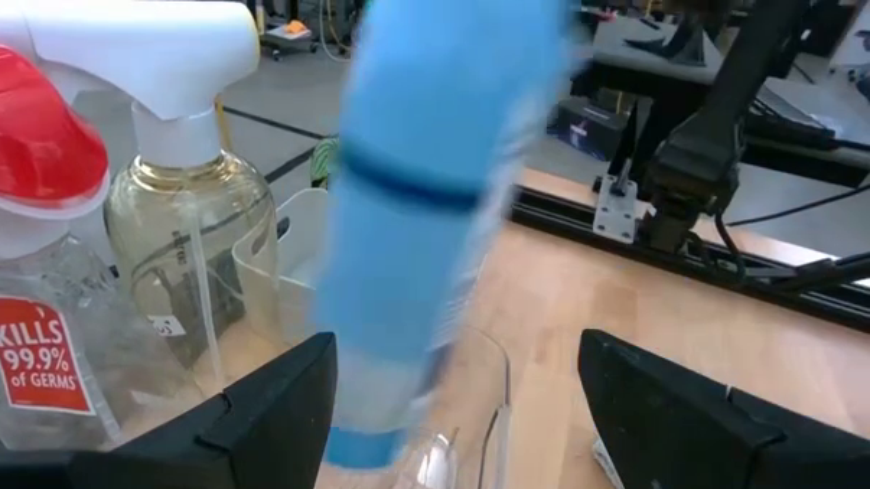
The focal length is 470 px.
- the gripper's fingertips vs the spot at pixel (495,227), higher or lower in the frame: lower
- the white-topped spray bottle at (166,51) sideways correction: 0.099 meters left
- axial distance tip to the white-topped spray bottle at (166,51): 0.086 meters
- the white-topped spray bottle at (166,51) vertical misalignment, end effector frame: 0.071 meters up
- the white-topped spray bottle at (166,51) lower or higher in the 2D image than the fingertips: higher
